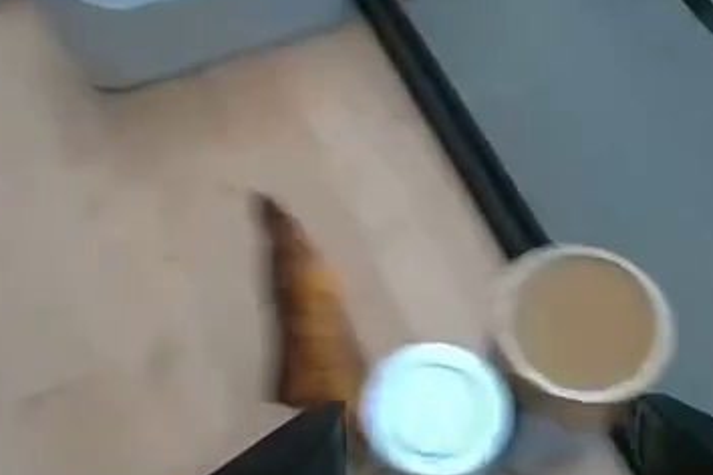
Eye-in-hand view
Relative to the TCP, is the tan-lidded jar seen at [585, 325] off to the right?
Yes.
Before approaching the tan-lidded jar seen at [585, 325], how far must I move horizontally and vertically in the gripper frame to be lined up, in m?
0.043 metres right, 0.023 metres down.
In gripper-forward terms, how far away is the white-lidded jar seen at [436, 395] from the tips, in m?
0.089 metres.
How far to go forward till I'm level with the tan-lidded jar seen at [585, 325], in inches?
4.2 inches.
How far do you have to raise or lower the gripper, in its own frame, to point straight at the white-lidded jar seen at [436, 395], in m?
0.040 metres down.
